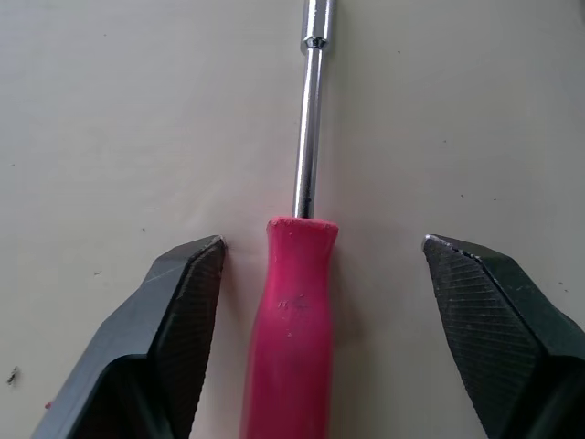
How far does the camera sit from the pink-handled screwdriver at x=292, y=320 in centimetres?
8.5 cm
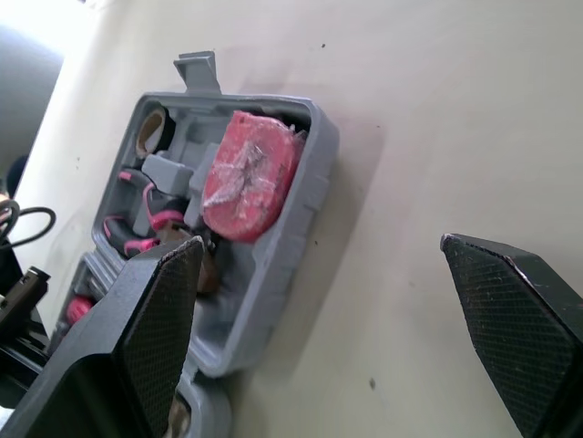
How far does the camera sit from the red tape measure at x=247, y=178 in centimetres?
15.6 cm
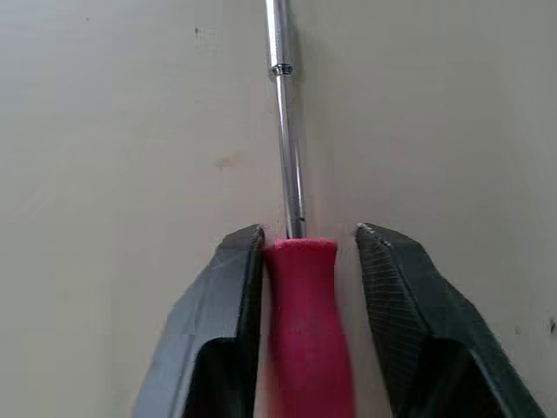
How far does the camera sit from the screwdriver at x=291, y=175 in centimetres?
9.9 cm
